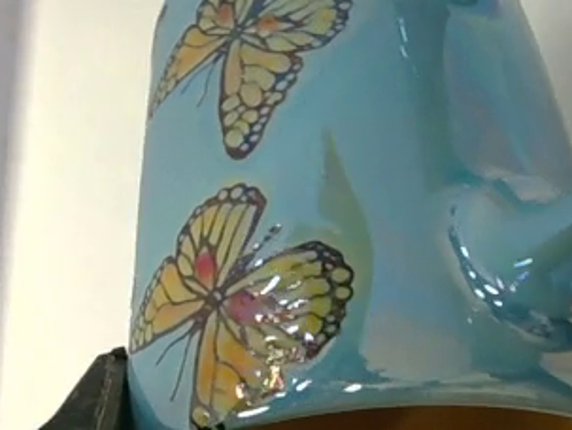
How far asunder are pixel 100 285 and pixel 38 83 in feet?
0.56

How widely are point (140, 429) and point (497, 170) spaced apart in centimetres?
6.5

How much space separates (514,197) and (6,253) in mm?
540

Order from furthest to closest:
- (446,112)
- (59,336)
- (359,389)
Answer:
(59,336), (446,112), (359,389)

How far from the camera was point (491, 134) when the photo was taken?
11.9cm

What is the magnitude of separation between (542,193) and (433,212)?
18 mm

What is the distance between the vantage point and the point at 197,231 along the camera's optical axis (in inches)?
4.50

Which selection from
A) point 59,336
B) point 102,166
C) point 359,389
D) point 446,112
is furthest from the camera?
point 59,336

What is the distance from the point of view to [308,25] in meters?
0.13

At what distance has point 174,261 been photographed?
11.4 centimetres

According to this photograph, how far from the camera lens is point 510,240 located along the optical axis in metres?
0.10

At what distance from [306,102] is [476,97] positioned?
1.05 inches

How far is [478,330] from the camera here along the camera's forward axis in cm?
9.7

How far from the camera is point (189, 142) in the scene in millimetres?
126

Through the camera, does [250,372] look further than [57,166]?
No

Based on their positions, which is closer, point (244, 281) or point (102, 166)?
point (244, 281)

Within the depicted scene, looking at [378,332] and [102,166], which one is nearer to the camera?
[378,332]

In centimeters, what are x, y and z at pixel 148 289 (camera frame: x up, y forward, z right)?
(-1.2, 11.6, -2.2)

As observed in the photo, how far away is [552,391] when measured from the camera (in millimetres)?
97

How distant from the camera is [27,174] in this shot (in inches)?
21.84

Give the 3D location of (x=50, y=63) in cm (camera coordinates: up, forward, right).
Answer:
(10.9, 53.0, -17.0)

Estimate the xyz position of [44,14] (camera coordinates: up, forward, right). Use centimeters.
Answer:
(14.6, 53.7, -17.6)

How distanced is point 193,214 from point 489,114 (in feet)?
0.16
